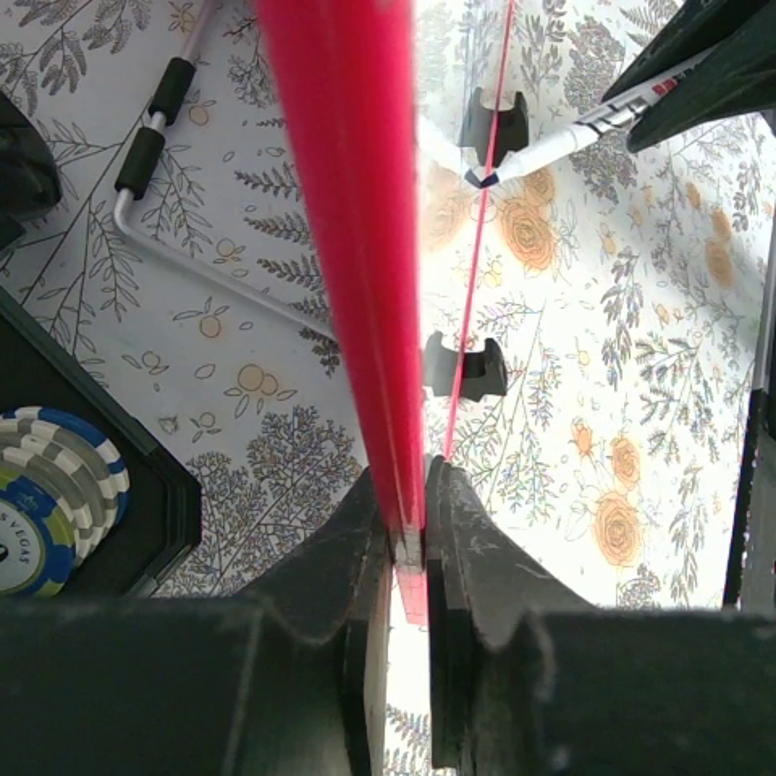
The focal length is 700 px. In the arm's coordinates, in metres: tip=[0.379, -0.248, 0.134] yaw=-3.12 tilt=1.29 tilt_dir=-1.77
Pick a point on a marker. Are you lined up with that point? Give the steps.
Marker: at (626, 105)
Where the gripper would land if it went straight down: (209, 542)
Gap right in the image ≈ 0.082 m
Gap up in the image ≈ 0.140 m
Image right, in the arm's axes = (cos(yaw), sin(yaw)) = (cos(-3.12), sin(-3.12)) = (-1.000, -0.022)
Image up, in the arm's axes = (-sin(yaw), cos(yaw)) = (0.022, -1.000)
Move = gap right × image right + gap up × image up = 0.082 × (-1.000, -0.022) + 0.140 × (0.022, -1.000) = (-0.079, -0.142) m
Goal = tip + move = (0.379, -0.248) + (-0.079, -0.142) = (0.300, -0.390) m
Distance to move = √((-0.079)² + (-0.142)²) = 0.162 m
Lined up (within 0.02 m)? 0.162 ≥ 0.02, so no
